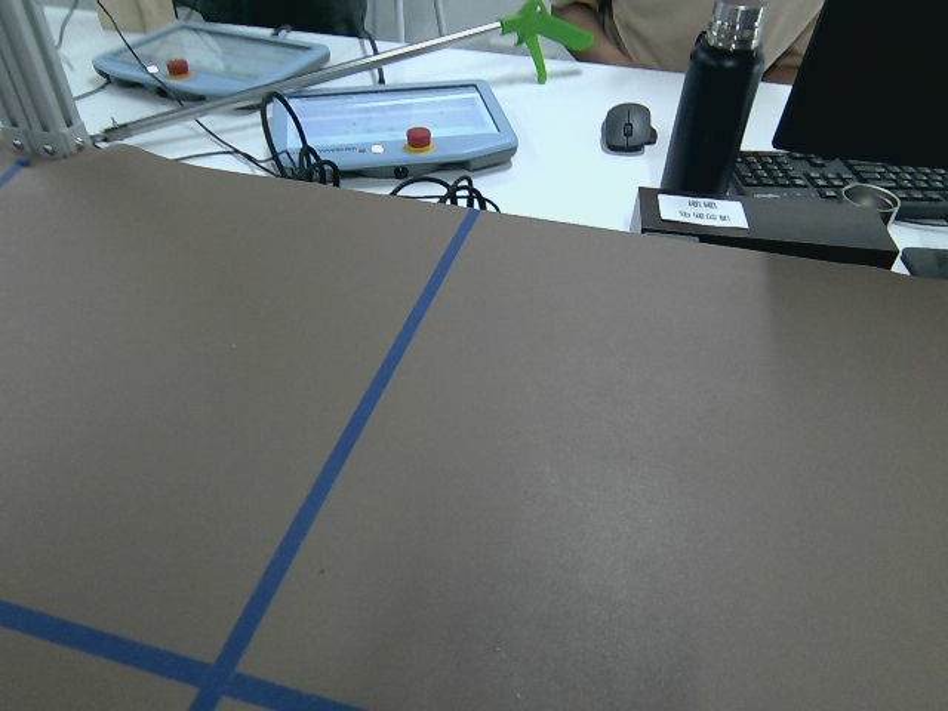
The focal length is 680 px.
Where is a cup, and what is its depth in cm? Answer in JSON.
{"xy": [877, 199], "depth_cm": 64.7}
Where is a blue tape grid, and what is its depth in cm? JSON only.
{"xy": [215, 680], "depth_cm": 28.3}
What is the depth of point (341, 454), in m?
0.363
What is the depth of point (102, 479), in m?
0.346
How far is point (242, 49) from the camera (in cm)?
91.4
